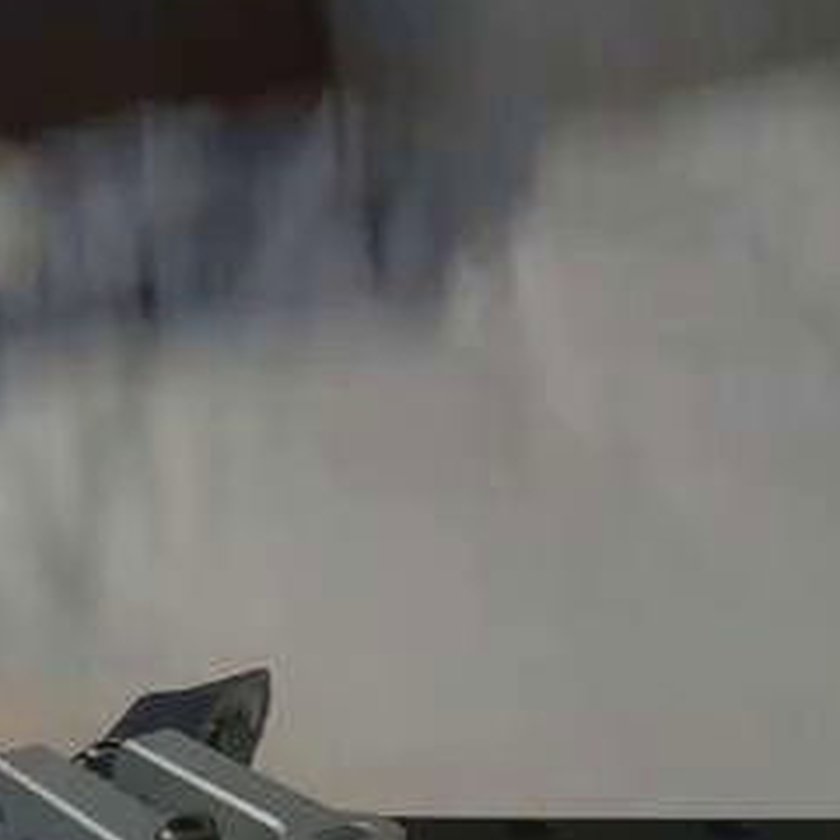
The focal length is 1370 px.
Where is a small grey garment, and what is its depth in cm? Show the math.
Pixel: (190, 218)
Edges: (32, 239), (435, 194)
Span in the image = √((435 − 32)² + (239 − 194)²) = 406 px
Actual span ≈ 37.8 cm
Distance from the camera = focal length × actual span / span in the image = 1370 × 37.8 / 406 = 127.6 cm
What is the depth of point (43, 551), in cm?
80.1
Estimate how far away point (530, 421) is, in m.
0.917
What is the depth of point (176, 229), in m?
1.122
